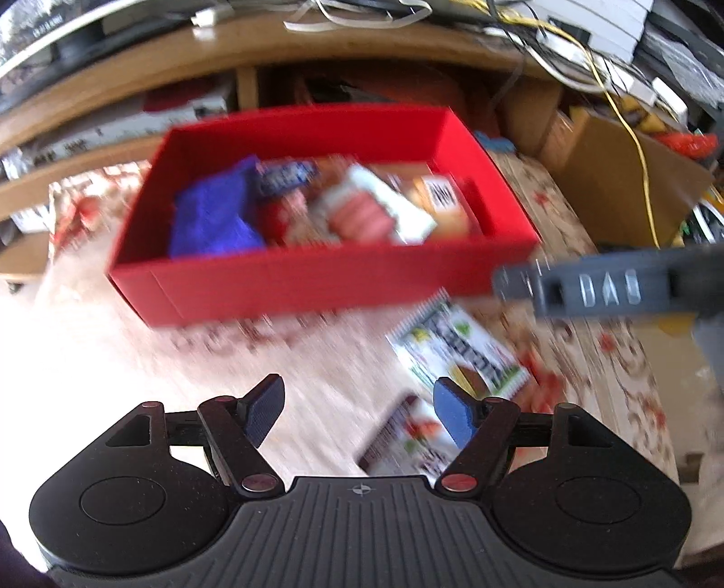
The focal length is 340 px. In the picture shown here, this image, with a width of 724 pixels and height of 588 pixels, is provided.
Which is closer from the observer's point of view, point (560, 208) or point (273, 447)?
point (273, 447)

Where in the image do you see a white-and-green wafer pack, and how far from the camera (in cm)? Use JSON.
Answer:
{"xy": [456, 349], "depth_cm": 21.5}

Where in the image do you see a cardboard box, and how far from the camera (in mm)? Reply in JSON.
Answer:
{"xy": [620, 181], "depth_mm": 383}

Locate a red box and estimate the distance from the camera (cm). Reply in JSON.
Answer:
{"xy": [316, 286], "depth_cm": 20.6}

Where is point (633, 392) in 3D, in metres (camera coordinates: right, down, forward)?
(0.242, 0.078, 0.222)

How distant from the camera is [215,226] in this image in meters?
0.201

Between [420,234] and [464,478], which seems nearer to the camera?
[464,478]

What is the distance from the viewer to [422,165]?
33.8 centimetres

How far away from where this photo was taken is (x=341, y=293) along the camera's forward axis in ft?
0.714

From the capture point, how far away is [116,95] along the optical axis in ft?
0.698

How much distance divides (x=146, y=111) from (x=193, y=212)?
213 mm

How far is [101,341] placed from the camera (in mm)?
206

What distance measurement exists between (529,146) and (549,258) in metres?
0.290

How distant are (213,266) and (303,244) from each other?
0.219 feet

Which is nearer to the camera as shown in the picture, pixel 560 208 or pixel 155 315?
pixel 155 315

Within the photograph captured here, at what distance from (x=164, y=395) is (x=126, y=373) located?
0.038 metres

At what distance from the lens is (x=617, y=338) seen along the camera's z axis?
0.811 feet

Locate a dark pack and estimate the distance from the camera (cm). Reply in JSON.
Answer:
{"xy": [402, 439], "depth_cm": 19.9}

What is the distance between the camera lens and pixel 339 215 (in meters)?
0.251

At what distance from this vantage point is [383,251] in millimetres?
188

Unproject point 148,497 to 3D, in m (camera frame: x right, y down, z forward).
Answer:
(-0.042, 0.038, 0.048)
